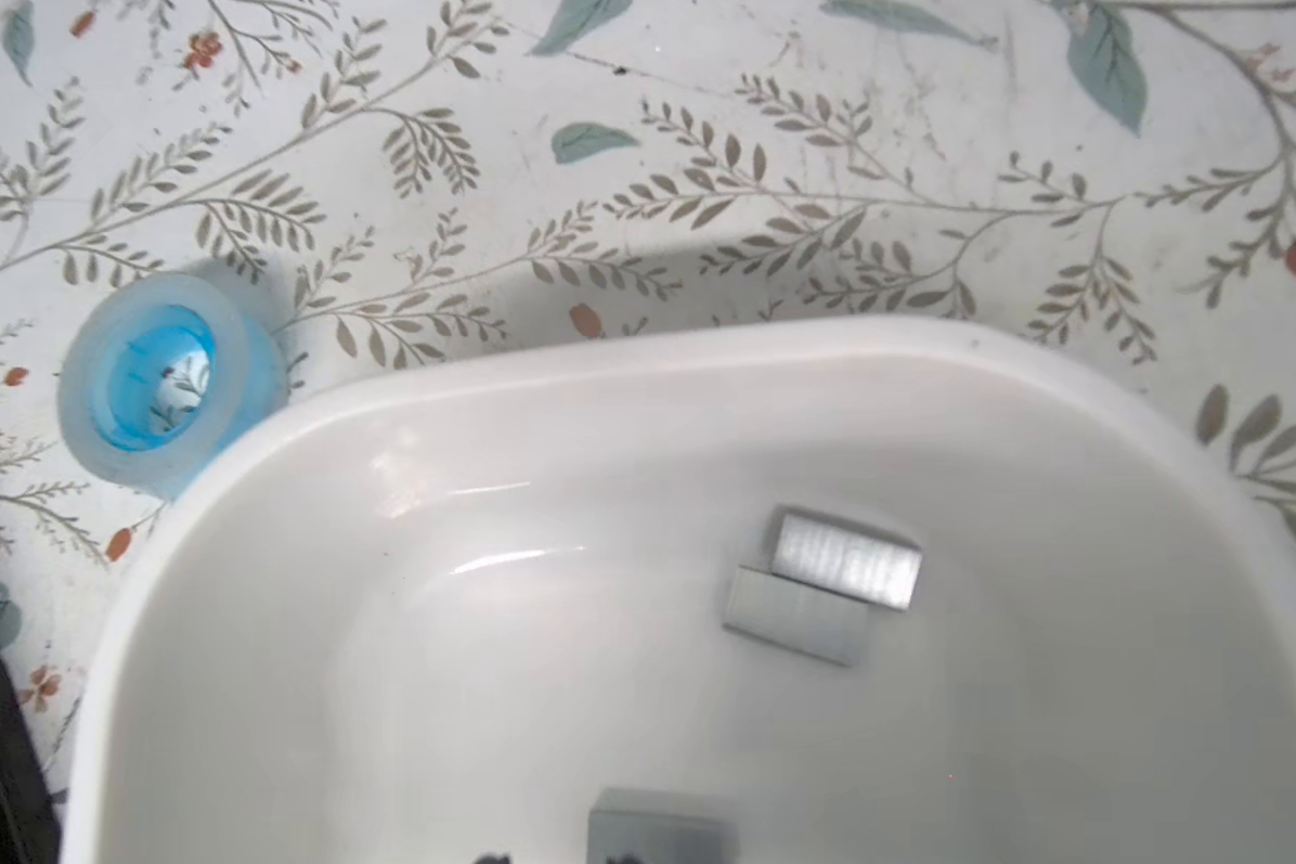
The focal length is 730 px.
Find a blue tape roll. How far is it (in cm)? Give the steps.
Pixel: (169, 381)
Endpoints: (74, 454), (248, 304)
Apparent span = √((248 - 74)² + (454 - 304)²) = 230 px
True span ≈ 5.4 cm
Depth = focal length · true span / apparent span = 730 · 5.4 / 230 = 17.1 cm
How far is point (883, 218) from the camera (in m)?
0.174
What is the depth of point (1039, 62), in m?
0.177
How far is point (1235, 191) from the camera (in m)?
0.162
